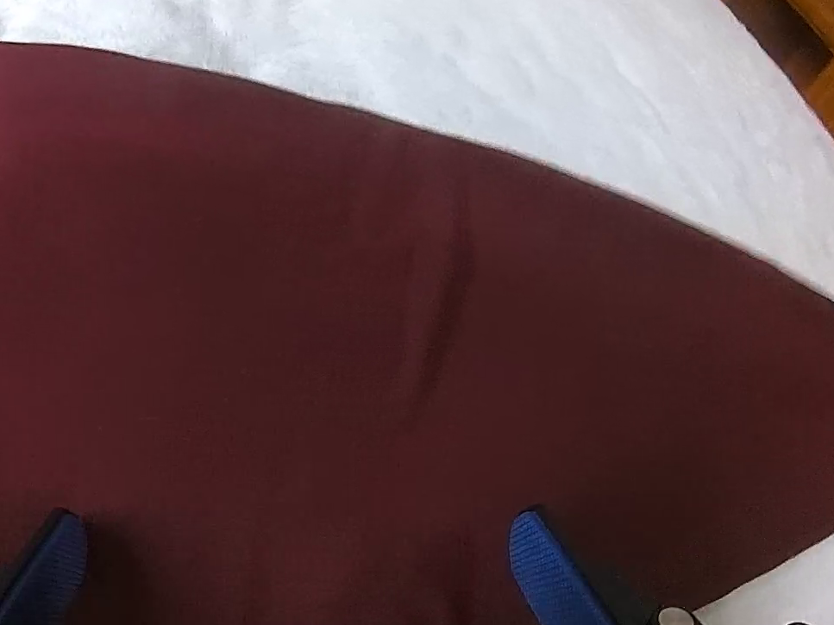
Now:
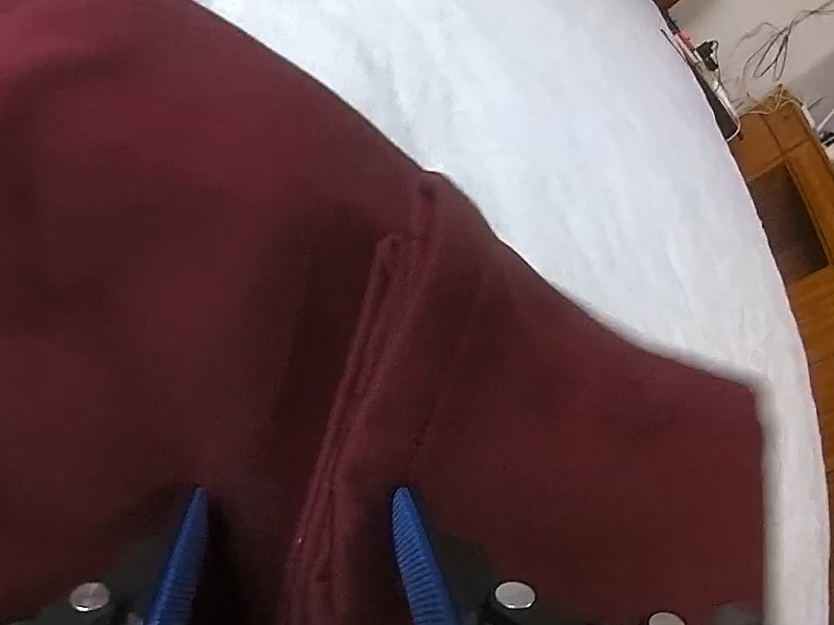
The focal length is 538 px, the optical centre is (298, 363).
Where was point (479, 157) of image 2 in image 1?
[328, 42]
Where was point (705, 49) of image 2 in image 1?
out of view
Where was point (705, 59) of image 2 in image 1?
out of view
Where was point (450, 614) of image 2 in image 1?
on the gripper
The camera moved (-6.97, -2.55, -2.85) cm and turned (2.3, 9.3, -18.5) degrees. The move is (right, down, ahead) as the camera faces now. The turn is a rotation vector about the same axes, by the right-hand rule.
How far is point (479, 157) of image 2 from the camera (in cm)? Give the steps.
In image 1: (328, 42)
Lens distortion: too large to triangulate
Depth ≈ 25.0 cm
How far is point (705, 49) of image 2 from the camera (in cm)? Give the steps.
In image 1: out of view, so can't triangulate
Depth ≈ 127.8 cm
